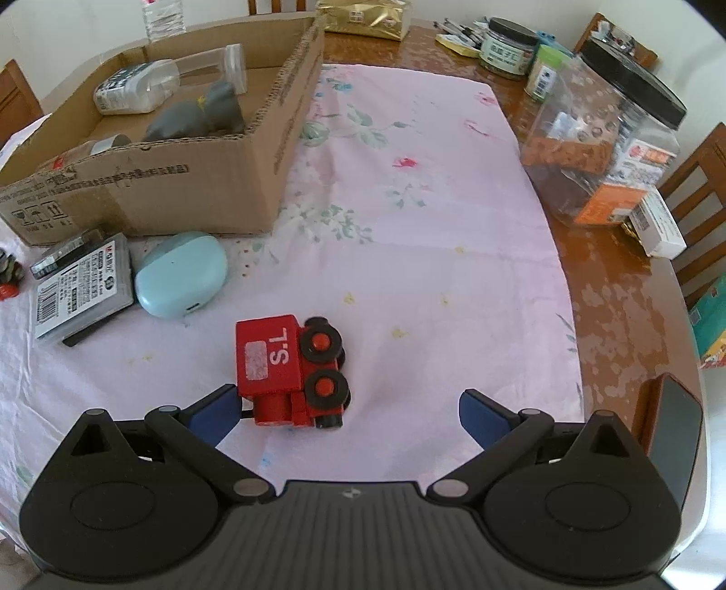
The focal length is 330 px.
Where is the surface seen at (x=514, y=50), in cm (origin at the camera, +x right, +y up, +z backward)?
(21.0, 33.6, -29.9)

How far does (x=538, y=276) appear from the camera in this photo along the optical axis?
0.201 m

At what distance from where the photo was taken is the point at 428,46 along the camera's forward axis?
0.368 metres

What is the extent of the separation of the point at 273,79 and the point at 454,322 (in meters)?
0.293

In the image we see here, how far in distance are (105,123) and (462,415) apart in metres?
0.411

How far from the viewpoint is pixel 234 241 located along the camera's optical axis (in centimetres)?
20.0

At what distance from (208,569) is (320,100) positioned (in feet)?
1.107

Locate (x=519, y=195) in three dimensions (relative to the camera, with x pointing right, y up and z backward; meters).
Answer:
(0.132, 0.091, -0.232)

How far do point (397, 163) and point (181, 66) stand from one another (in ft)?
0.731

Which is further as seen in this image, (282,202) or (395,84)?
(395,84)

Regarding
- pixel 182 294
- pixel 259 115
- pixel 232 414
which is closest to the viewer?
pixel 232 414

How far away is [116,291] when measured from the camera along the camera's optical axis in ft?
0.527

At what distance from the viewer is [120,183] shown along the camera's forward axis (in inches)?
5.77

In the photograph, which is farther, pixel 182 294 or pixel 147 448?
pixel 182 294

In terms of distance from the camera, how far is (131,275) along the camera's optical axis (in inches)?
6.99

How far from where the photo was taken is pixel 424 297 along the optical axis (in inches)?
7.49

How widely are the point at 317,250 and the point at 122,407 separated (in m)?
0.149

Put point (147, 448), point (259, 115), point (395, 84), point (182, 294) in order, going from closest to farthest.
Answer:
point (147, 448) → point (259, 115) → point (182, 294) → point (395, 84)

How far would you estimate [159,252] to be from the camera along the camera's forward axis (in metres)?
0.173

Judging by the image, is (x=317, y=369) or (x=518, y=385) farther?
(x=518, y=385)

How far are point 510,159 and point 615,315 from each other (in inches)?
6.21

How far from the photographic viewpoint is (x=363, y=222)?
0.691 feet

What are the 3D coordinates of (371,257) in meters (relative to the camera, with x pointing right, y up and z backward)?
(0.012, 0.032, -0.199)
